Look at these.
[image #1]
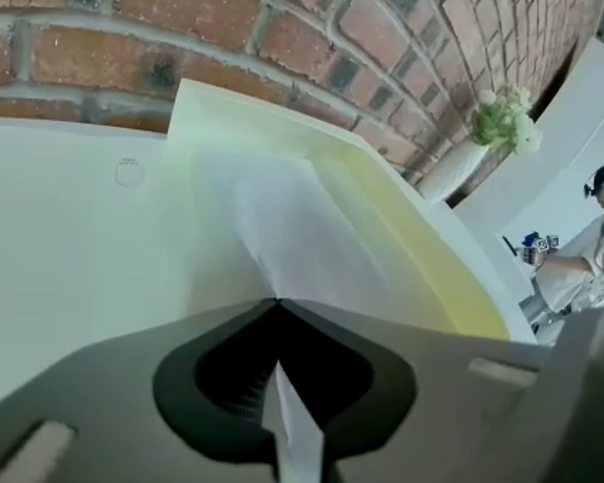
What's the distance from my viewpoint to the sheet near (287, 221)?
16.5 cm.
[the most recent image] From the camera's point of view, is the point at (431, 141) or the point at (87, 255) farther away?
The point at (431, 141).
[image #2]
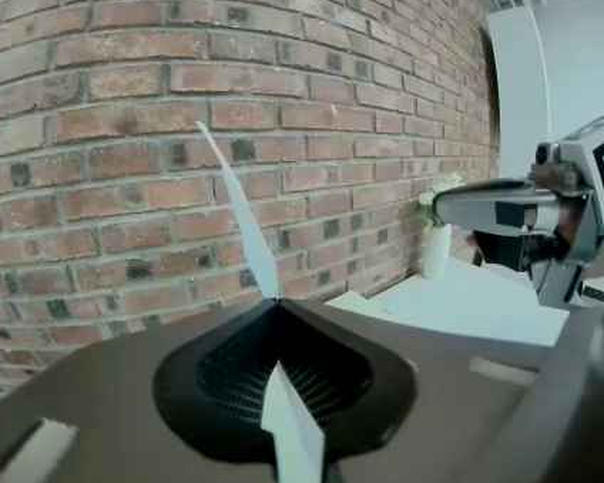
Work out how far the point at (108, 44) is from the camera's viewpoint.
15.1 cm.
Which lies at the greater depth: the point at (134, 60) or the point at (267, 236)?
The point at (267, 236).
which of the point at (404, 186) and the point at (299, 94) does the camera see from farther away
The point at (404, 186).
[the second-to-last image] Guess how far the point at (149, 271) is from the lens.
11.1 cm.
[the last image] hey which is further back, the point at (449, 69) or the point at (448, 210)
The point at (449, 69).
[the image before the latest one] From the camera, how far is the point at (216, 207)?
14.4 cm.
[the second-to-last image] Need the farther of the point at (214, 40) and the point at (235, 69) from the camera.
The point at (235, 69).
